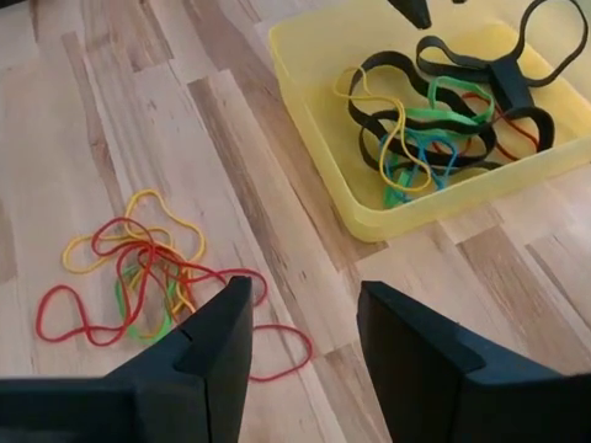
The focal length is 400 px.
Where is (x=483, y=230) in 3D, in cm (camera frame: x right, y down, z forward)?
(13.8, 0.7, 30.0)

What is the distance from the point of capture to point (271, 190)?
0.322m

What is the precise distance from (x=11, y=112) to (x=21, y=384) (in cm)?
43.8

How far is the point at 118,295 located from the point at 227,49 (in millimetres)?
260

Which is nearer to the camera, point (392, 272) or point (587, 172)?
point (392, 272)

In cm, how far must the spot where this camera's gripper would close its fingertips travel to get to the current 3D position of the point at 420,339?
4.3

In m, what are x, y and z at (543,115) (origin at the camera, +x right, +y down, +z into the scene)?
(0.192, -0.083, 0.319)

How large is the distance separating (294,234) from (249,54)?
0.201m

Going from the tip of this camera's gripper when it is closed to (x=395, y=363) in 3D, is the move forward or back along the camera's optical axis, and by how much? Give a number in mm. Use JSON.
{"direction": "back", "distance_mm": 29}

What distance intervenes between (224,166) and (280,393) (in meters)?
0.182

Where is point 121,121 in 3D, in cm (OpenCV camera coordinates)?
(-16.2, -9.3, 36.0)

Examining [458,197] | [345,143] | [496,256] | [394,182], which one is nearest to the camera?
[458,197]

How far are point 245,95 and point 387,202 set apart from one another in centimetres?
16.6

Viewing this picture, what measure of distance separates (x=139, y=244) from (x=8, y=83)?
0.251 metres

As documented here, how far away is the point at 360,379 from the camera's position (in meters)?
0.257

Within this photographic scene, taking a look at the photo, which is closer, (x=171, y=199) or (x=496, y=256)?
(x=496, y=256)

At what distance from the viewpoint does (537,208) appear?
12.09 inches

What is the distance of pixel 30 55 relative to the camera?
0.406 meters

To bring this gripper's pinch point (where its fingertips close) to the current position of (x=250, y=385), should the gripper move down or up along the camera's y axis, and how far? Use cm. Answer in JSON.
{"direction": "down", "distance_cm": 8.8}

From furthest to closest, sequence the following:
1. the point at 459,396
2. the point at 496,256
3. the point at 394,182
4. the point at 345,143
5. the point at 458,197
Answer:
1. the point at 345,143
2. the point at 394,182
3. the point at 496,256
4. the point at 458,197
5. the point at 459,396

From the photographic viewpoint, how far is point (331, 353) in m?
0.264

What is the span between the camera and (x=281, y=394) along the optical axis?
254mm

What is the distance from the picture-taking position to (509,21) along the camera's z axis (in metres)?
0.393

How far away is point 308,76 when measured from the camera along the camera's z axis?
358mm

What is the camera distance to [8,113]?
0.370 meters

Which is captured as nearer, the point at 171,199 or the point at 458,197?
the point at 458,197

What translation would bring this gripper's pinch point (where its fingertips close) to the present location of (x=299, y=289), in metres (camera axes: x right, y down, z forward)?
(-0.001, 0.030, 0.175)
